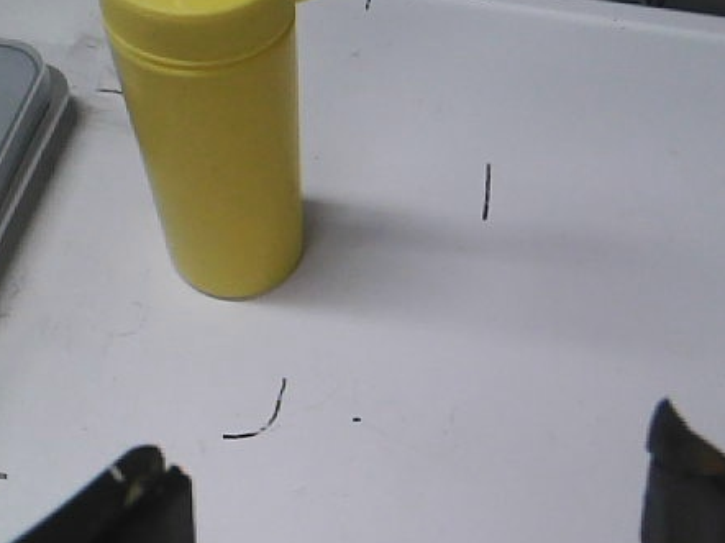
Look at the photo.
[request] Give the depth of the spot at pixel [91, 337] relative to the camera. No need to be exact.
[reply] 14 in
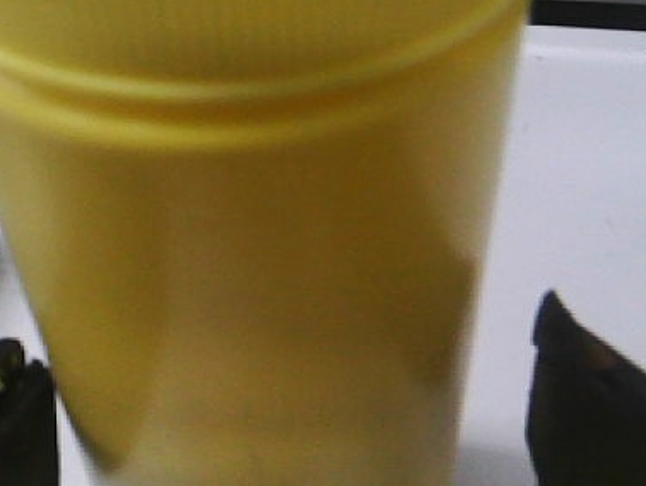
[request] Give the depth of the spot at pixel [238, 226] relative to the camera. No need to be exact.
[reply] 3 in
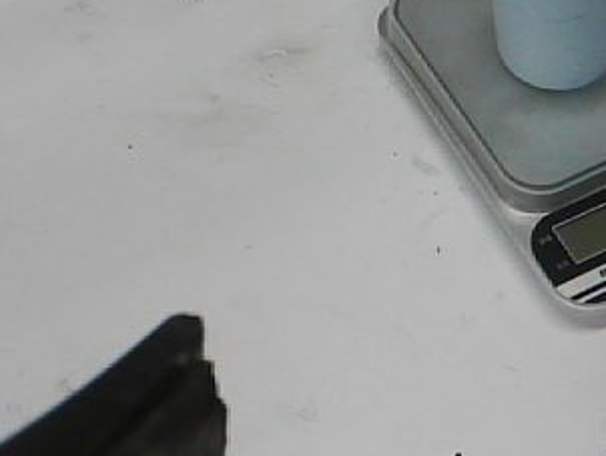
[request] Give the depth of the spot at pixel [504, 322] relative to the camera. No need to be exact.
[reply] 17 in
